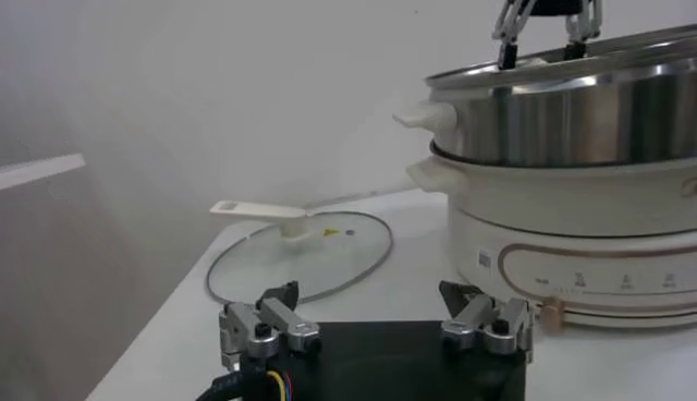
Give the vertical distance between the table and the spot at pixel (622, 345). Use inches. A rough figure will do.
0 inches

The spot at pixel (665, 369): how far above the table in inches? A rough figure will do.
0 inches

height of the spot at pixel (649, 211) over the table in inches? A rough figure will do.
4 inches

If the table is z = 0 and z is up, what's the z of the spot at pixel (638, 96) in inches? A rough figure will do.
8 inches

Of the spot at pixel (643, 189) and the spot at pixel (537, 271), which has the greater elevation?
The spot at pixel (643, 189)

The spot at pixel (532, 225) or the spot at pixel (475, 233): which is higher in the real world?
The spot at pixel (532, 225)

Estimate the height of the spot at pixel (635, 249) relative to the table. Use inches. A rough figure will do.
3 inches

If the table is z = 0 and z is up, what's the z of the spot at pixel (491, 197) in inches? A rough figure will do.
5 inches

